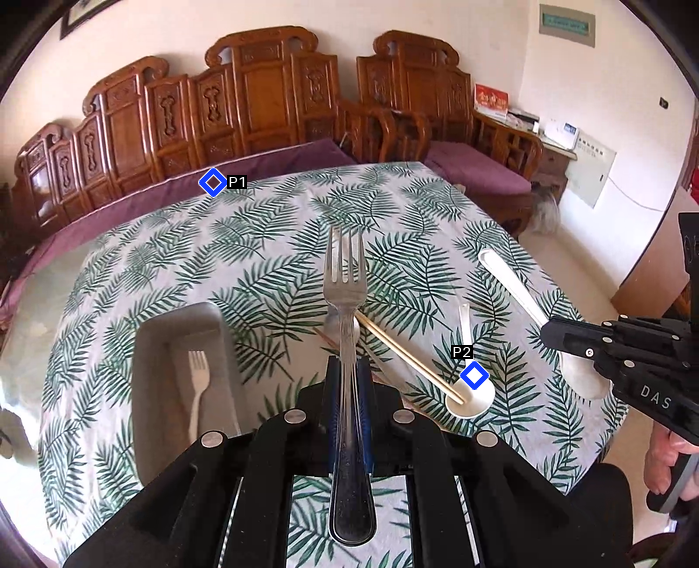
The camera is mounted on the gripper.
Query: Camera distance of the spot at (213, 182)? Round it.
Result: About 34 inches from the camera.
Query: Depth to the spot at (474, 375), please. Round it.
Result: Roughly 11 inches.
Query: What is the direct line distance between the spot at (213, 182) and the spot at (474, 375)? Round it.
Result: It's about 41 inches.
